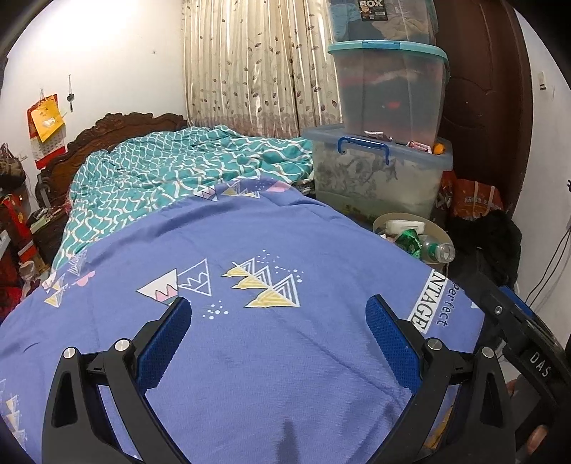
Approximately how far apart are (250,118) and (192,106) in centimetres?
97.4

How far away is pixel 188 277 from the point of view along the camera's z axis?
1.199ft

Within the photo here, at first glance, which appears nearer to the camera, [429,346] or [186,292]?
[429,346]

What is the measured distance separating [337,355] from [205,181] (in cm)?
77.9

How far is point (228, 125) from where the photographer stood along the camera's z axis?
176.3cm

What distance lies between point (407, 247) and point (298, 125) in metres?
1.232

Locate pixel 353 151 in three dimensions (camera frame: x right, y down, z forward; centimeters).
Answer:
(21.1, -25.3, 56.5)

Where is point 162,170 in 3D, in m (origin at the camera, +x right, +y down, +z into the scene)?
(-0.703, -0.414, 1.133)

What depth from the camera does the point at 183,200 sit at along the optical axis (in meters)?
0.622

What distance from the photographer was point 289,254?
15.87 inches

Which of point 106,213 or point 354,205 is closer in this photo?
point 354,205

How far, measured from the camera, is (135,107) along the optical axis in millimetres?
1604

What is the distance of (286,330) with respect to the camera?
10.59 inches

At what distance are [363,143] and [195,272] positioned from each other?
0.498m

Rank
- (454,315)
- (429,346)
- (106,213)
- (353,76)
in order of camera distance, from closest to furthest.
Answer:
(429,346) < (454,315) < (353,76) < (106,213)

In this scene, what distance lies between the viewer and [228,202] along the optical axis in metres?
0.587

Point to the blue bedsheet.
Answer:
(250, 339)

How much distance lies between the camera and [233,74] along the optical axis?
1.402 metres

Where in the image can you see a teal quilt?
(171, 168)
